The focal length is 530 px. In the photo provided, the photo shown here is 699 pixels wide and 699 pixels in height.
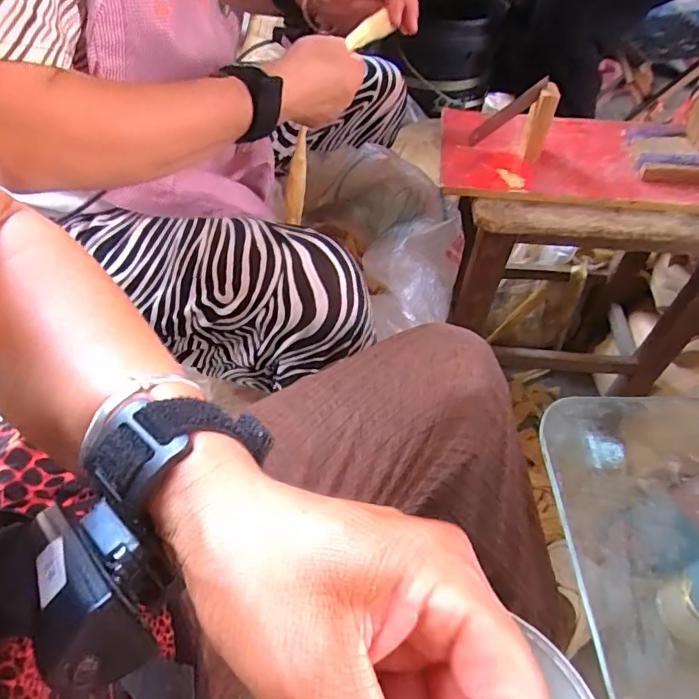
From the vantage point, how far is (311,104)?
1.524 ft

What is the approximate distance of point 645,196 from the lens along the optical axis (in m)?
0.579

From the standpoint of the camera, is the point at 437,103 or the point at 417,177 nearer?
the point at 417,177

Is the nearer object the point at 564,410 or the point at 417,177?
the point at 564,410

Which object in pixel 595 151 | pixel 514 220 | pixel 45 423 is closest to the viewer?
pixel 45 423

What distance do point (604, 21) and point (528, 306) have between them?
662 millimetres

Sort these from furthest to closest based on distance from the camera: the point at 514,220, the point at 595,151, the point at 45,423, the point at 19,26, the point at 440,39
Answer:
1. the point at 440,39
2. the point at 595,151
3. the point at 514,220
4. the point at 19,26
5. the point at 45,423

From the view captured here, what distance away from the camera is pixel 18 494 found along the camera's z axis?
30.2cm

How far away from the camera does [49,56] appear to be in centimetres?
35.7

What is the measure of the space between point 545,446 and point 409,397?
10.0 centimetres

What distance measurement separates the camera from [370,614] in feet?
0.480

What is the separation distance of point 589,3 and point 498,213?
816 mm

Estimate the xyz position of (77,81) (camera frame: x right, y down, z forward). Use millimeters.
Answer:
(-187, -183, 361)

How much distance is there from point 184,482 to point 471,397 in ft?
0.899

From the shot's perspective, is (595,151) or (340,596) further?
(595,151)

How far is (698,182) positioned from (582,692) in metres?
0.525

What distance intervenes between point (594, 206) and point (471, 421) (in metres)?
0.319

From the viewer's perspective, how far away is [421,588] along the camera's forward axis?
0.145 m

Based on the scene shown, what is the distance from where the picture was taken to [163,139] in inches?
15.27

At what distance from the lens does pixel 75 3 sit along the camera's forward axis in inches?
15.12

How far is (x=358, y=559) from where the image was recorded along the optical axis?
0.147 meters

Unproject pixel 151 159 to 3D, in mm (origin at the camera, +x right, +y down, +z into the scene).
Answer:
(-150, -144, 399)

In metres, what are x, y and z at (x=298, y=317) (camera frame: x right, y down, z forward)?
(-0.046, -0.029, 0.477)
